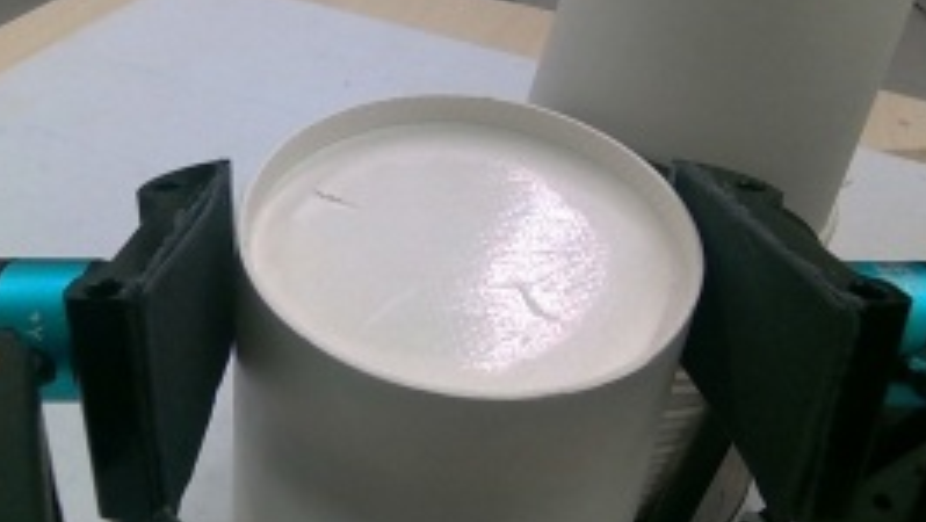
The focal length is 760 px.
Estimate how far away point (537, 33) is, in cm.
49.2
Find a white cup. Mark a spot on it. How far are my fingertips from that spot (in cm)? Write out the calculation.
Where the fingertips would meet: pixel (447, 258), depth ≈ 11.4 cm
White cup: pixel (471, 245), depth ≈ 9.1 cm
Ahead = object depth − fingertip depth = 9.1 − 11.4 = -2.3 cm
Right of the fingertips ≈ 0.1 cm
Down from the fingertips ≈ -0.3 cm
Total distance = √(ahead² + right² + down²) = √((-2.3)² + 0.1² + (-0.3)²) = 2.3 cm
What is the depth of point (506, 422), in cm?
7.3
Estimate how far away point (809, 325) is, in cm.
7.4
